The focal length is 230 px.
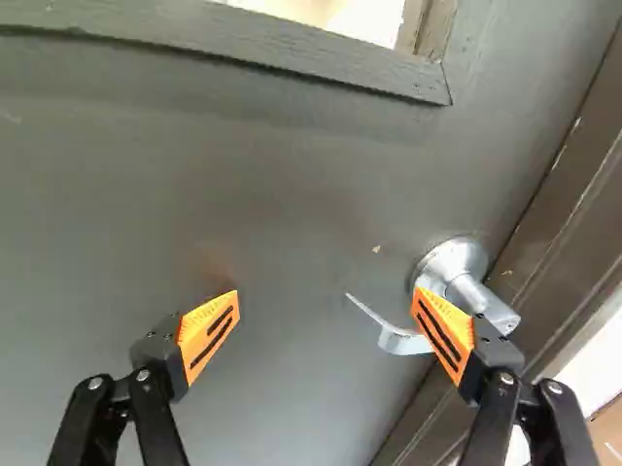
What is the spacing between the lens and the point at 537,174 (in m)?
0.208

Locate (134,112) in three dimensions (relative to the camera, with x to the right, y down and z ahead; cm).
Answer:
(-9.9, -7.1, 12.3)

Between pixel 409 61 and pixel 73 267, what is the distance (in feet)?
0.815

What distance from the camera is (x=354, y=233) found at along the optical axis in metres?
0.191

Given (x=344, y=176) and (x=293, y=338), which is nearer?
(x=344, y=176)

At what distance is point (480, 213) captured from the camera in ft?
0.700

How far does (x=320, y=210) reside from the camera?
0.174 m

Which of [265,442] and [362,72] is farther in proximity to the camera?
[265,442]

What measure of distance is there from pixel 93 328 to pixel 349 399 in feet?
0.995

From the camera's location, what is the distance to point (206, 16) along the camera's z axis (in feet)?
0.391

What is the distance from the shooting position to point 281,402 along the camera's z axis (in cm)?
28.5

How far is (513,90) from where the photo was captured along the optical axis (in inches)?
6.48

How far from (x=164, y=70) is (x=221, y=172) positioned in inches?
2.19

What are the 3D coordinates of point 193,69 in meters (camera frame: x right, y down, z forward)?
(-0.066, -0.092, 0.120)

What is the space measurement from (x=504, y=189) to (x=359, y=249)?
0.143 m

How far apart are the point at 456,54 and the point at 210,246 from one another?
202mm

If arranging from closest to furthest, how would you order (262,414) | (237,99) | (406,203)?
(237,99) < (406,203) < (262,414)

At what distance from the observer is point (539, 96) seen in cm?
17.1

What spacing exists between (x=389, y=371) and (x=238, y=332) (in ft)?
0.713

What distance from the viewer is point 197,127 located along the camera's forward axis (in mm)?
132

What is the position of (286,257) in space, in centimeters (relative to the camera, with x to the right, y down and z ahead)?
(-2.7, 1.1, 18.6)

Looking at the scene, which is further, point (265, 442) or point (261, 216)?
point (265, 442)

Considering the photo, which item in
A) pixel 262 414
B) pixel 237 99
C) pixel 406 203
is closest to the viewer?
pixel 237 99
